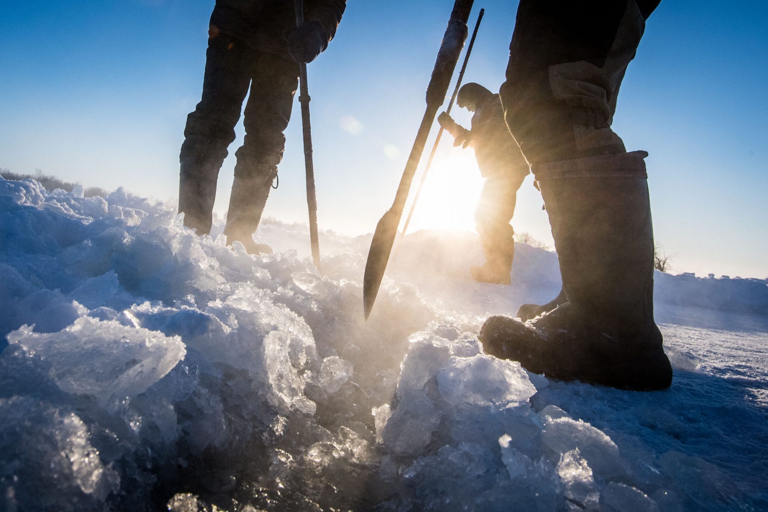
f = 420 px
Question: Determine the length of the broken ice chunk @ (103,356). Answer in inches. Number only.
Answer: 8.1

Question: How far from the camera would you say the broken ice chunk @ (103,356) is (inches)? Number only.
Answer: 19.2

